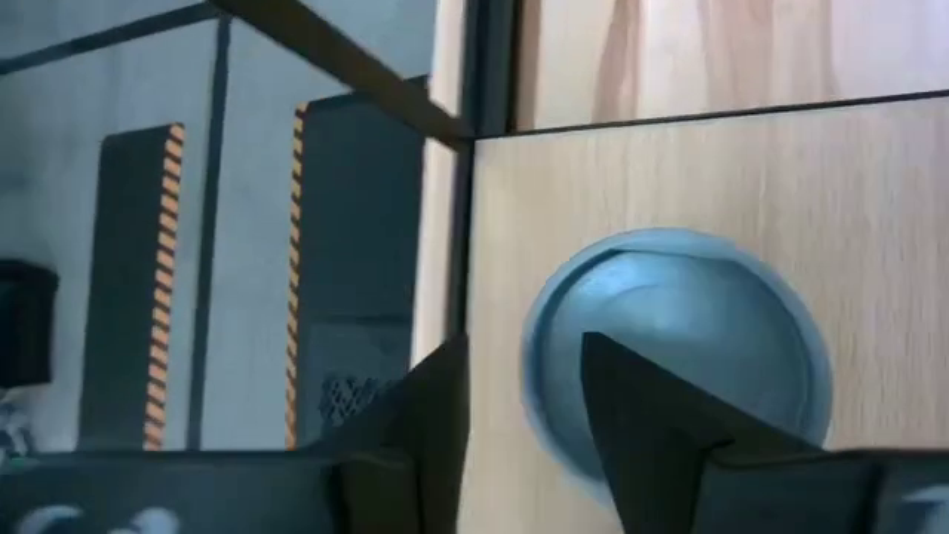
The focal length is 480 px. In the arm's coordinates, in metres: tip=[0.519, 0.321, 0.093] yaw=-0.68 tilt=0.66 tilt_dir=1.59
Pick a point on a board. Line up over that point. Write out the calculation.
Board: pixel (831, 193)
Going straight down, the gripper lands at: (531, 355)
Gap right in the image ≈ 0.068 m
Gap up in the image ≈ 0.040 m
Image right, in the arm's axes = (cos(yaw), sin(yaw)) = (cos(-0.68), sin(-0.68)) = (0.778, -0.629)
Image up, in the arm's axes = (-sin(yaw), cos(yaw)) = (0.629, 0.778)
Move = gap right × image right + gap up × image up = 0.068 × (0.778, -0.629) + 0.040 × (0.629, 0.778) = (0.078, -0.012) m
Goal = tip + move = (0.519, 0.321) + (0.078, -0.012) = (0.597, 0.309) m
Distance to move = √(0.078² + (-0.012)²) = 0.079 m
Lined up before moving (within 0.02 m)? 0.079 ≥ 0.02, so no
